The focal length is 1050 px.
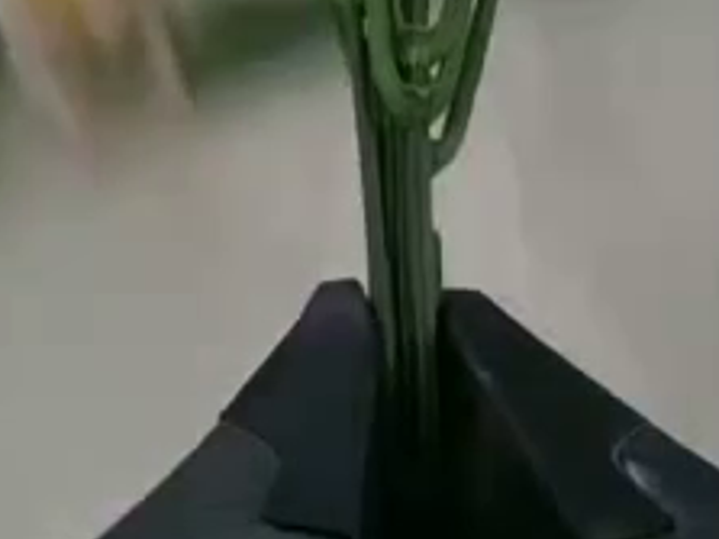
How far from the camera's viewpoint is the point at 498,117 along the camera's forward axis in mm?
398

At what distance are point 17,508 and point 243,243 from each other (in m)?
0.119

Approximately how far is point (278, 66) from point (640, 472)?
1.288 feet

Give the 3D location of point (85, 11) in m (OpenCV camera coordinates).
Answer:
(-0.124, -0.117, 0.457)

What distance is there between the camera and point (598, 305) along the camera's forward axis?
0.339 metres

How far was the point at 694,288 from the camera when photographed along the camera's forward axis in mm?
335

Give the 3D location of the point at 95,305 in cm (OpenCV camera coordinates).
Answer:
(-9.9, 1.2, 38.7)

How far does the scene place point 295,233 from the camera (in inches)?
15.18

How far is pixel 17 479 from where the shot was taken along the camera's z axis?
1.144ft

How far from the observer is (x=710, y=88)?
0.383m

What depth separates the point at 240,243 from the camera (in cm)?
38.9

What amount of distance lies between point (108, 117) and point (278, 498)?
407mm

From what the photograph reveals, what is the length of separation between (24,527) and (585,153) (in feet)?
0.752

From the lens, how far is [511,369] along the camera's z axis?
0.087m

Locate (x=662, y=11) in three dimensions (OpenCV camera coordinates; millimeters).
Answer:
(120, -103, 411)

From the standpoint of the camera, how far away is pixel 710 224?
1.142 feet

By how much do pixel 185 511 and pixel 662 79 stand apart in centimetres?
35.9
